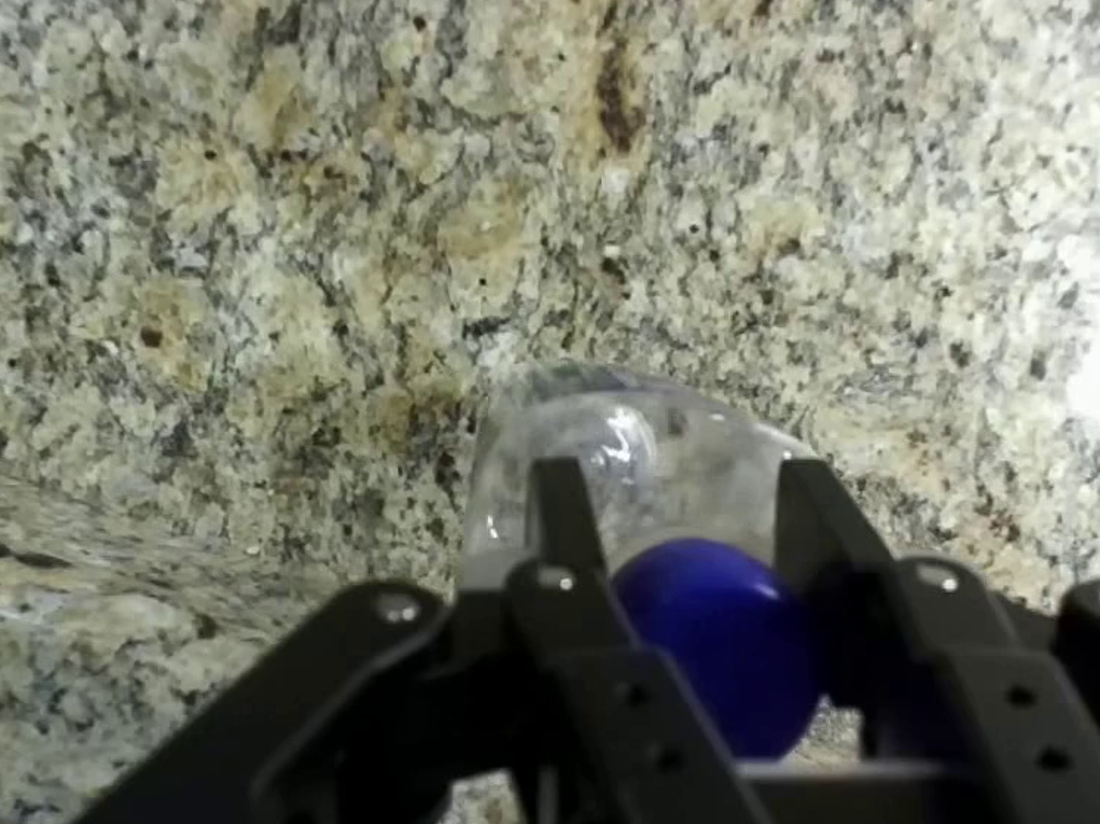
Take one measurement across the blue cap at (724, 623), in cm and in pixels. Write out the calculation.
Physical span ≈ 3.0 cm
Opposite edges: (663, 545), (806, 727)
Apparent span = √((806 - 663)² + (727 - 545)²) = 231 px
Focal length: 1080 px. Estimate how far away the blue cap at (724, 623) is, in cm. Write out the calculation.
Depth = focal length · physical span / apparent span = 1080 · 3.0 / 231 = 14.0 cm
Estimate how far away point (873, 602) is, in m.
0.133
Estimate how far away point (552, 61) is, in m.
0.324
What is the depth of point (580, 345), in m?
0.334
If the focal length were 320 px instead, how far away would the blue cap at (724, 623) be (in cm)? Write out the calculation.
Depth = focal length · physical span / apparent span = 320 · 3.0 / 231 = 4.2 cm
